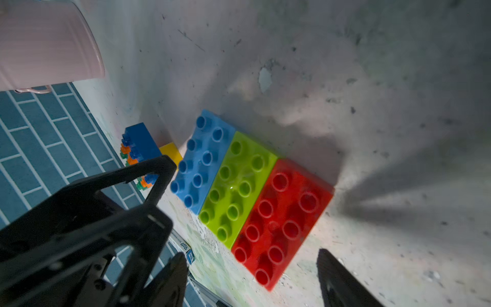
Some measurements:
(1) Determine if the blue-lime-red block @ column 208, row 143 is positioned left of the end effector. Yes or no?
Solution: Yes
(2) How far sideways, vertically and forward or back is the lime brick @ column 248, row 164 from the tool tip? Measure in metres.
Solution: 0.001 metres to the left; 0.038 metres up; 0.030 metres forward
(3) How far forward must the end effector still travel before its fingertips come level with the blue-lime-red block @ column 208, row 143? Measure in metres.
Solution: 0.051 metres
